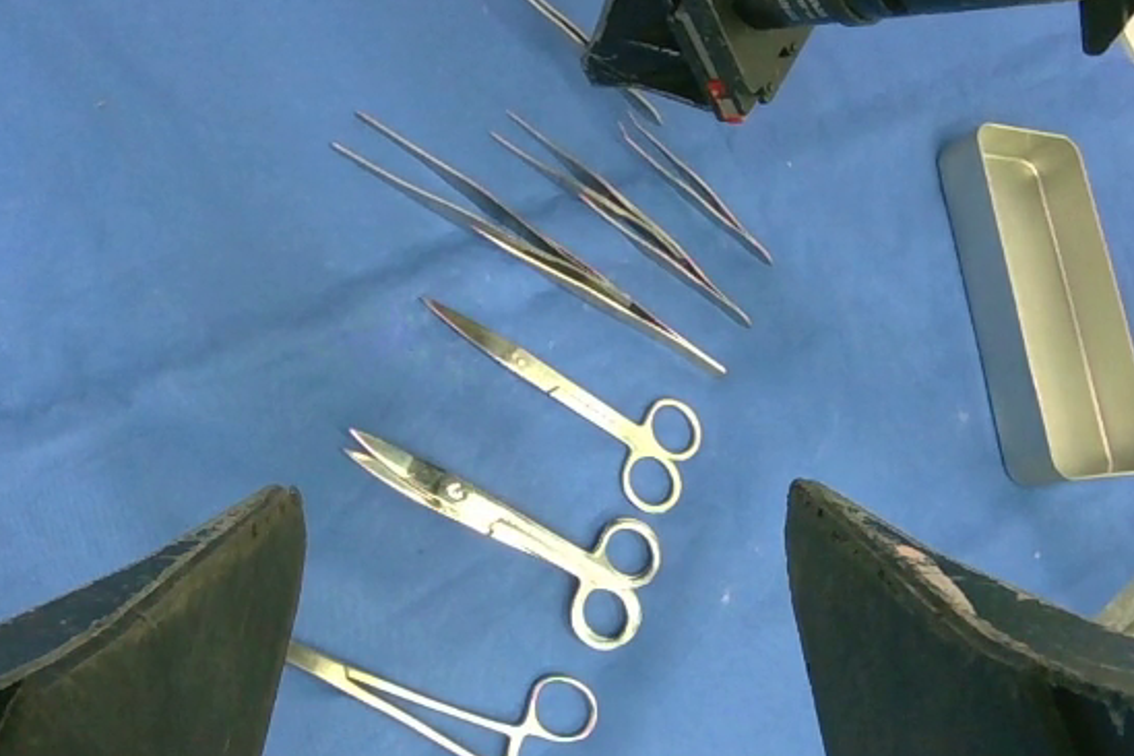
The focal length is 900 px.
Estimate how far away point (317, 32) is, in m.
0.369
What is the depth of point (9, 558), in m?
0.277
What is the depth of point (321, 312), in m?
0.340
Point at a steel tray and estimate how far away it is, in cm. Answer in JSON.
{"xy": [1044, 298], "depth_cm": 51.3}
